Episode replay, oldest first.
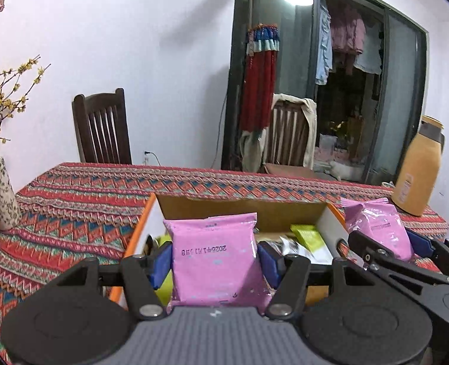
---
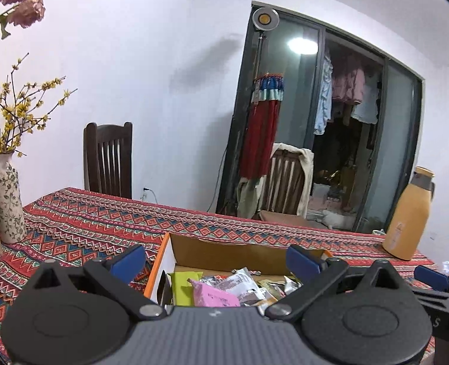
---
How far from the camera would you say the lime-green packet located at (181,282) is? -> 278 mm
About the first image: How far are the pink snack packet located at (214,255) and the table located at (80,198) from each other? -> 455 mm
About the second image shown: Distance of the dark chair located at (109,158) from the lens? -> 908 mm
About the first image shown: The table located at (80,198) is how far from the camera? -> 444 mm
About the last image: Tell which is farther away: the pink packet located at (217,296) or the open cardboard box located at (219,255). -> the open cardboard box
